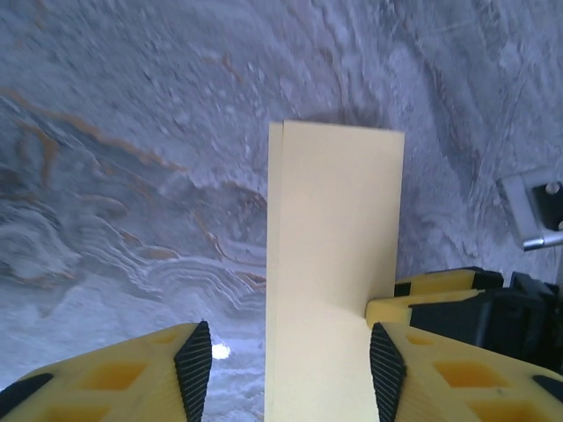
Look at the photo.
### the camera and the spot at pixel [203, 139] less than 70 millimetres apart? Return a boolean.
False

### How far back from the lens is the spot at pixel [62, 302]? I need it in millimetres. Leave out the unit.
121

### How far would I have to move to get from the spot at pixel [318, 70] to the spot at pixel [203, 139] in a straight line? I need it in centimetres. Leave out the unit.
7.7

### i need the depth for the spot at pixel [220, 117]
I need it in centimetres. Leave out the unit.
15.0

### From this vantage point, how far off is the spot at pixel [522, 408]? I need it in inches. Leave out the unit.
2.2

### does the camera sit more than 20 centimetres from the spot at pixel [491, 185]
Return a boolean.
True

